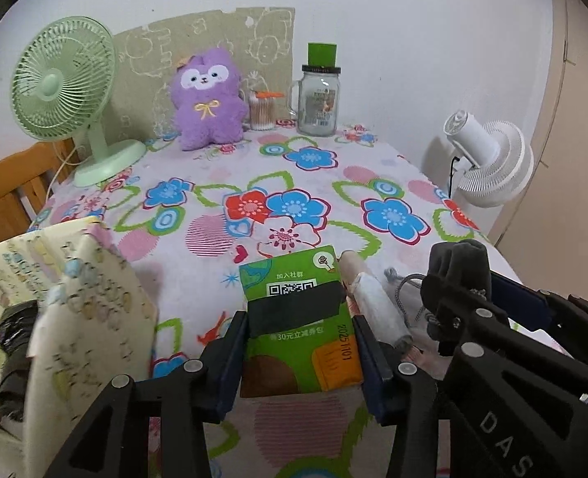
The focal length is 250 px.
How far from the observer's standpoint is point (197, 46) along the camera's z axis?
1.299 feet

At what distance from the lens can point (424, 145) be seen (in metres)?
0.688

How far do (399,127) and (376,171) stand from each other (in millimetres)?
390

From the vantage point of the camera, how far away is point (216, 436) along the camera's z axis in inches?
4.49

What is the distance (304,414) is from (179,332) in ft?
0.354

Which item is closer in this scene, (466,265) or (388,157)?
(466,265)

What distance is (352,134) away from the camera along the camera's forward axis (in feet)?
1.590

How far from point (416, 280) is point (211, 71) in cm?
47.9

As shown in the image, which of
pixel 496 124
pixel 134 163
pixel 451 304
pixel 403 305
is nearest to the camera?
pixel 451 304

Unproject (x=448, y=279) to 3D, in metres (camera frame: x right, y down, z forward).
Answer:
(0.077, 0.019, 0.108)

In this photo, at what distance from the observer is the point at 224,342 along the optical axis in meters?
0.092

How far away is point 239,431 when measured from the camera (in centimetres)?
11.9

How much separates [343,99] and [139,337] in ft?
2.062

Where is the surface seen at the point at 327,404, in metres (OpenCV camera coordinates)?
(0.021, 0.103, 0.133)

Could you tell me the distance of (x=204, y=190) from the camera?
311 millimetres

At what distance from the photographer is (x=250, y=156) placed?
388 mm

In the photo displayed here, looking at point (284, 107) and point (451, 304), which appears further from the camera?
point (284, 107)

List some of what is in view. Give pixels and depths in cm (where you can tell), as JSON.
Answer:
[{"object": "yellow gift bag", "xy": [68, 303]}, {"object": "green tissue pack", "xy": [299, 336], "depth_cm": 10.0}]
